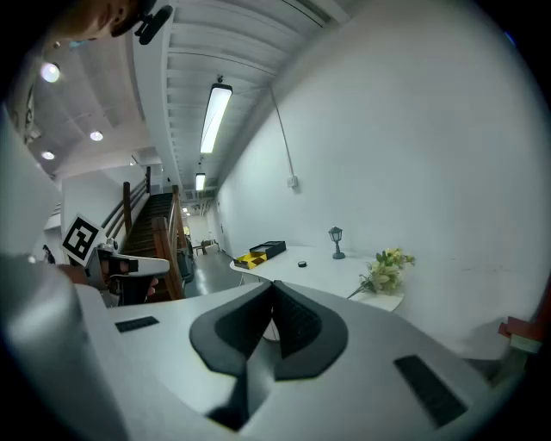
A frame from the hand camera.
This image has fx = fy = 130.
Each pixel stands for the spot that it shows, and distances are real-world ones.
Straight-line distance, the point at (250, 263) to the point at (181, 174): 11.4 feet.
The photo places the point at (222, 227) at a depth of 13.5 feet.
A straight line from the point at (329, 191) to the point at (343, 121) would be 1.6 feet long.
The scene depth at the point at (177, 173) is 8.0 feet.
